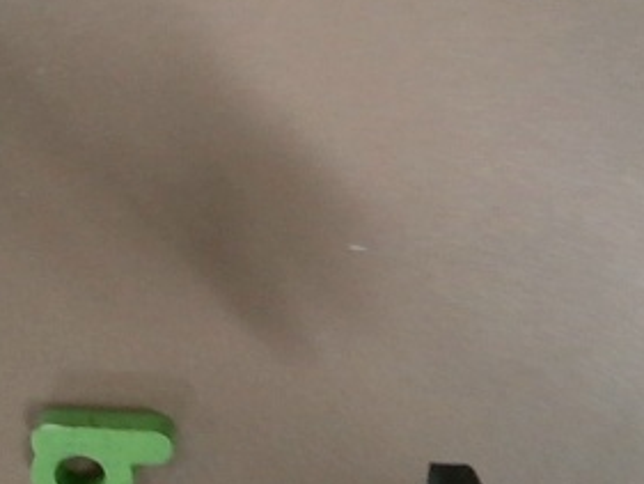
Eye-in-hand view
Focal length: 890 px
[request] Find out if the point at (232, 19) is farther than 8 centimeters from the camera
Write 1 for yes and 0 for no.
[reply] 1
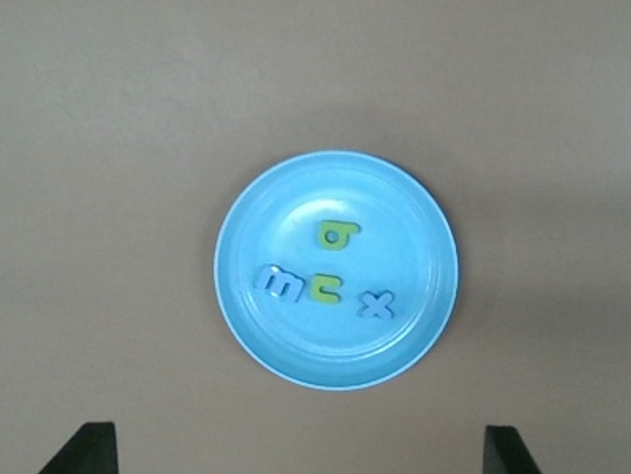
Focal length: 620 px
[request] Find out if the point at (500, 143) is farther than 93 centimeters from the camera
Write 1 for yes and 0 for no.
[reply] 0
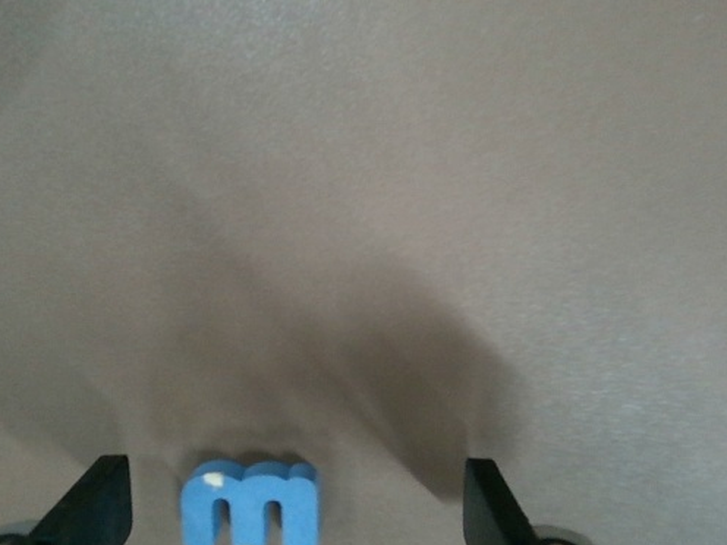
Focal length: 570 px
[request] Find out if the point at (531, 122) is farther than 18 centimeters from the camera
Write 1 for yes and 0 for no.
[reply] 0
